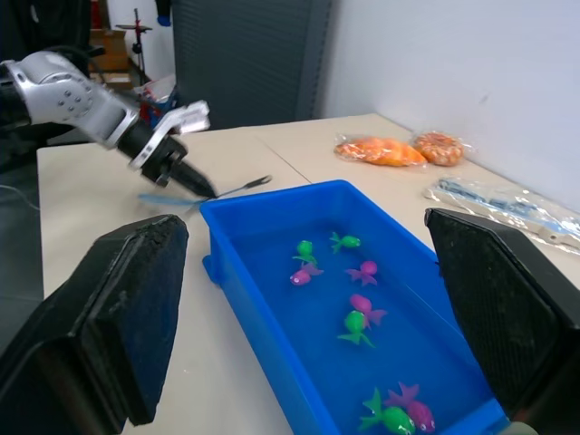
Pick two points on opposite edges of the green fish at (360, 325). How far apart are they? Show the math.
Actual size ≈ 2.7 cm
Opposite edges: (355, 342), (364, 315)
Size in pixels = √((364 − 355)² + (342 − 315)²) = 28 px
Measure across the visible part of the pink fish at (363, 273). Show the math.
Actual size ≈ 2.9 cm
Opposite edges: (349, 273), (374, 273)
Size in pixels = 374 − 349 = 25 px
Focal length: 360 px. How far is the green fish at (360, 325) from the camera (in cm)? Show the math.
Distance from the camera = focal length × actual size ÷ size in pixels = 360 × 2.7 ÷ 28 = 34.7 cm
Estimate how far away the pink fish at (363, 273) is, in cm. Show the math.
Distance from the camera = focal length × actual size ÷ size in pixels = 360 × 2.9 ÷ 25 = 41.8 cm
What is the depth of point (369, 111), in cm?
100.6
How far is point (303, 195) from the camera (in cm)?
42.1
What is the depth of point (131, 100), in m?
0.422
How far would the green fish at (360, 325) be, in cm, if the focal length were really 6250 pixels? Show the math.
Distance from the camera = focal length × actual size ÷ size in pixels = 6250 × 2.7 ÷ 28 = 602.7 cm
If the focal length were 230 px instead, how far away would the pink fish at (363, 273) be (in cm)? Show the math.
Distance from the camera = focal length × actual size ÷ size in pixels = 230 × 2.9 ÷ 25 = 26.7 cm
